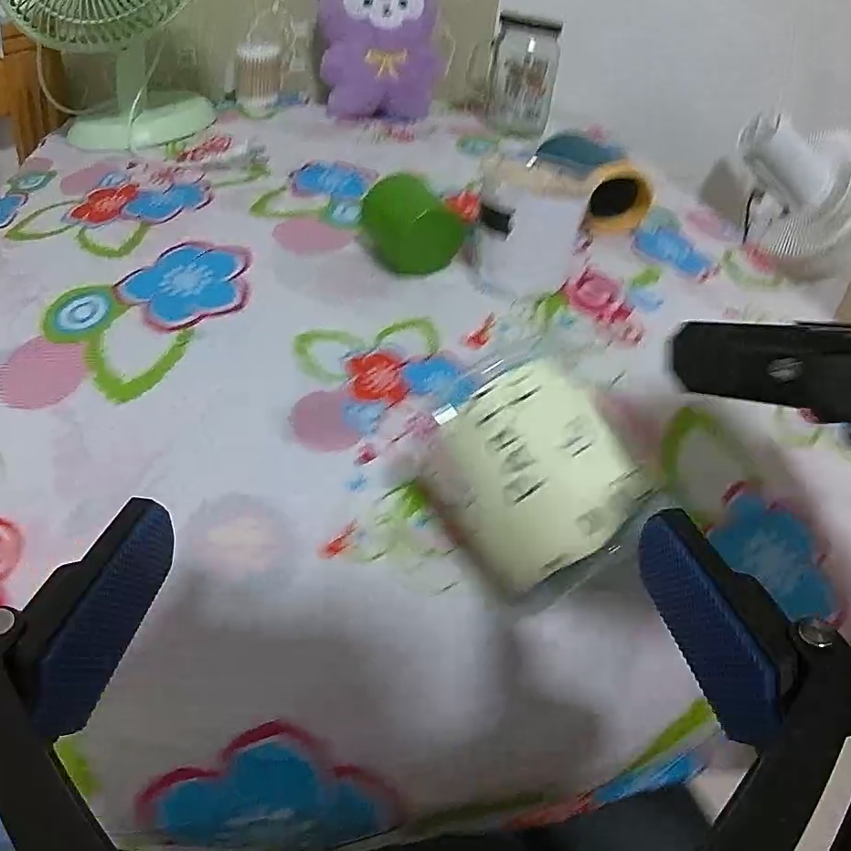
The green cup near (x=414, y=235) width?
1) 3.2 cm
2) 6.7 cm
2
